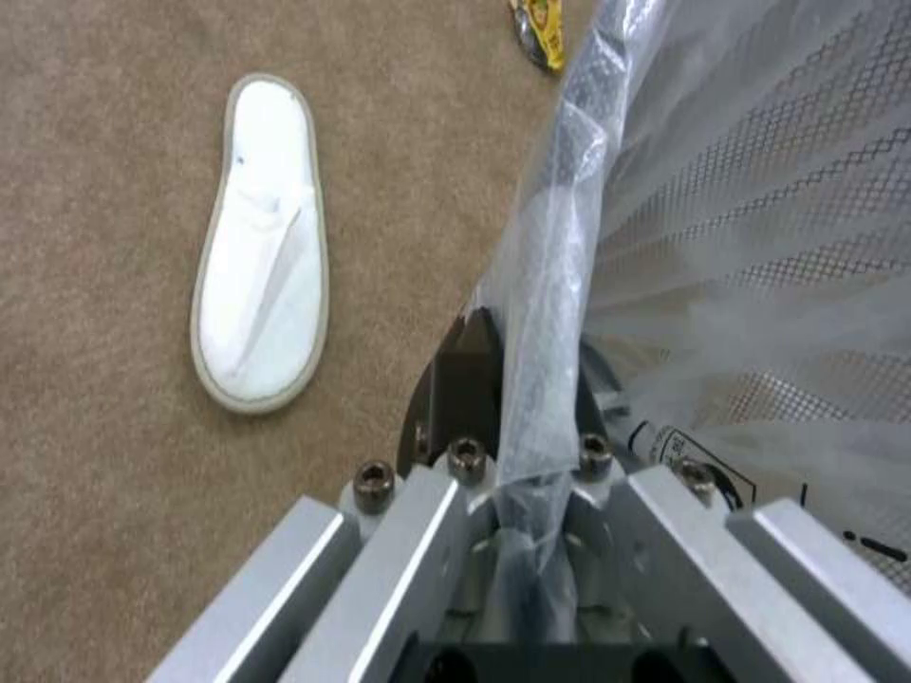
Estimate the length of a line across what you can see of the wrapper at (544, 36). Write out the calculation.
Actual size ~ 5.9 cm
Edge pixels: (518, 38), (563, 35)
Size in pixels = sqrt((563 - 518)**2 + (38 - 35)**2) = 45 px
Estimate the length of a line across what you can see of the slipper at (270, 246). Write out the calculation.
Actual size ~ 10.3 cm
Edge pixels: (206, 237), (326, 254)
Size in pixels = sqrt((326 - 206)**2 + (254 - 237)**2) = 121 px
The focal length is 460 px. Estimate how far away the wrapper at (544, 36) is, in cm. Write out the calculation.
Distance from the camera = focal length * actual size / size in pixels = 460 * 5.9 / 45 = 60.3 cm
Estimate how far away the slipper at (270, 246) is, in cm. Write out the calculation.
Distance from the camera = focal length * actual size / size in pixels = 460 * 10.3 / 121 = 39.2 cm
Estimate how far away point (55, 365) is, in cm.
34.8
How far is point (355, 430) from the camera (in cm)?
40.6
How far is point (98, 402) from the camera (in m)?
0.350
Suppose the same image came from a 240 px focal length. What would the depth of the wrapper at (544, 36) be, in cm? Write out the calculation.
Distance from the camera = focal length * actual size / size in pixels = 240 * 5.9 / 45 = 31.5 cm
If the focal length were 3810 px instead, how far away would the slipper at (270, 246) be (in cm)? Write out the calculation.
Distance from the camera = focal length * actual size / size in pixels = 3810 * 10.3 / 121 = 324.3 cm
